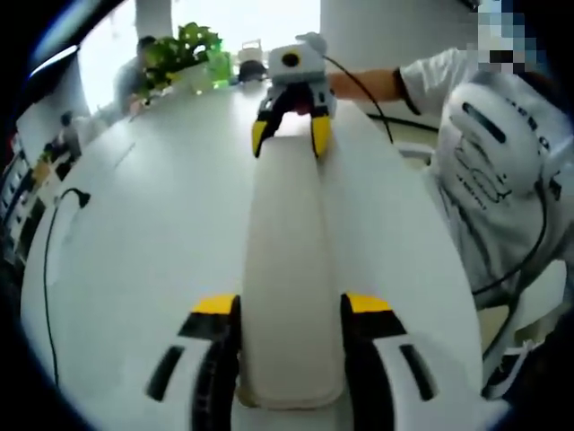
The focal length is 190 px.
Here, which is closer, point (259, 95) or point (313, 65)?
point (313, 65)

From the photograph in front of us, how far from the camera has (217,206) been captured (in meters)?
0.187

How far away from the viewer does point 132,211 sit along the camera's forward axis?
18.3 cm

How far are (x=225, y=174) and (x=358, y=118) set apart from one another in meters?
0.288

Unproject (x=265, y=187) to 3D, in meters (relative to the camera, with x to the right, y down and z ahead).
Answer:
(-0.021, -0.021, 0.144)

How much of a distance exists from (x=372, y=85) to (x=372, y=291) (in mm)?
384

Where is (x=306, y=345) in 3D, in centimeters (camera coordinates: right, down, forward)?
(0.6, 6.3, 7.4)

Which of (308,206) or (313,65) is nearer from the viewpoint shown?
(308,206)

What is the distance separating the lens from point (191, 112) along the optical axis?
41.0cm

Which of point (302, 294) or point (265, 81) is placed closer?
point (302, 294)

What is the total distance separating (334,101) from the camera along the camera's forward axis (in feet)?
0.674

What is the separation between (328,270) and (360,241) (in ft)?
0.231

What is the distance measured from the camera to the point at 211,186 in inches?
8.11

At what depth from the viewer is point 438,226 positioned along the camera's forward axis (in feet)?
0.542

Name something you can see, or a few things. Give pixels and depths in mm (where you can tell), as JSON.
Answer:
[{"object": "cutlery case", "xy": [287, 260], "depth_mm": 104}, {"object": "green plant", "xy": [179, 54]}, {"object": "white table", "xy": [143, 233], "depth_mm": 162}, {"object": "black cable", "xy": [47, 242]}]

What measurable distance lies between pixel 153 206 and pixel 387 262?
0.867 ft

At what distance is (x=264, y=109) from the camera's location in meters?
0.216

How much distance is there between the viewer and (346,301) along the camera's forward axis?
9.6 centimetres
